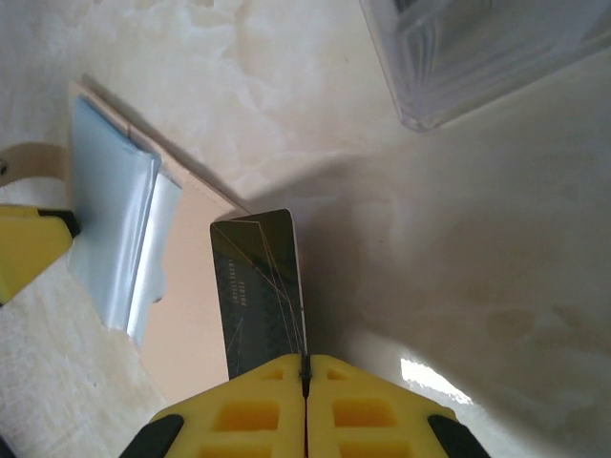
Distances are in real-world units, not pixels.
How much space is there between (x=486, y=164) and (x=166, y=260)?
0.14 m

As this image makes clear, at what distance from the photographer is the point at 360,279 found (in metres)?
0.11

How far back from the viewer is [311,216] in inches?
4.46

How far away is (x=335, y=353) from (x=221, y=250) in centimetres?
4.8

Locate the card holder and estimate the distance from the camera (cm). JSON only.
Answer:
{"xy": [191, 334], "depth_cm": 16.3}

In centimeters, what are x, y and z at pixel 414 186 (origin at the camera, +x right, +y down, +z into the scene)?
(2.7, -1.1, 9.2)

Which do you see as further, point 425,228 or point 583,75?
point 425,228

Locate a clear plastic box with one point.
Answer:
[477,48]

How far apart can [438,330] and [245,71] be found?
9.7 cm

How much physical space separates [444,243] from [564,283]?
0.03 meters

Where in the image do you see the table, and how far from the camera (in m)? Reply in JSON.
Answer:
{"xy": [477, 267], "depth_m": 0.086}

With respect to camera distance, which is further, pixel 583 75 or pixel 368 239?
pixel 368 239

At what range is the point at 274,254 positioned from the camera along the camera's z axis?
0.10m

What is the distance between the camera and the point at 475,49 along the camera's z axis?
3.13 inches

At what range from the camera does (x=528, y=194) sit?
0.255 ft

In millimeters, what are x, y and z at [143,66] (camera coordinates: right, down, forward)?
(-68, -70, 156)

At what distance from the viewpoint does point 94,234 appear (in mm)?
192

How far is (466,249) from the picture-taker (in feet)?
0.29

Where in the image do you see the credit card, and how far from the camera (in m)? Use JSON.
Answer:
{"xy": [258, 286], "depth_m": 0.108}

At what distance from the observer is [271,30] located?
11.2cm

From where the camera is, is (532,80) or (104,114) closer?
(532,80)
